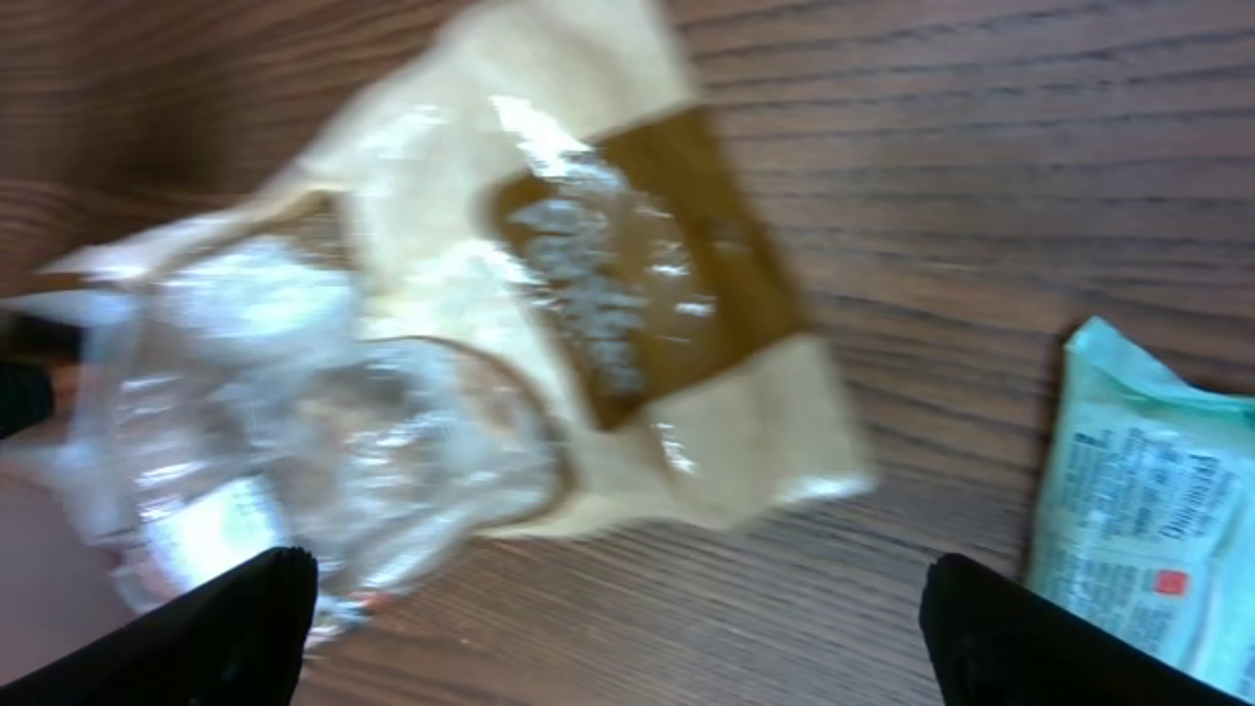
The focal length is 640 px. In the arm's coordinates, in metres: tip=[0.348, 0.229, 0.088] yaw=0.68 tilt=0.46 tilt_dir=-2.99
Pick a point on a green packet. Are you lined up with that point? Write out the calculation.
Green packet: pixel (1144, 540)
Where the gripper would land: (755, 412)
Gap right in the image ≈ 0.085 m
Gap up in the image ≈ -0.011 m
Image right, in the arm's axes = (cos(yaw), sin(yaw)) = (cos(0.68), sin(0.68)) = (0.778, 0.629)
Image up, in the arm's axes = (-sin(yaw), cos(yaw)) = (-0.629, 0.778)
Move = gap right * image right + gap up * image up = 0.085 * (0.778, 0.629) + (-0.011) * (-0.629, 0.778) = (0.073, 0.045) m
Target = tip + move = (0.348, 0.229) + (0.073, 0.045) = (0.421, 0.274) m
Distance to move = sqrt(0.073^2 + 0.045^2) = 0.086 m
Lined up (within 0.02 m)? 0.086 >= 0.02, so no
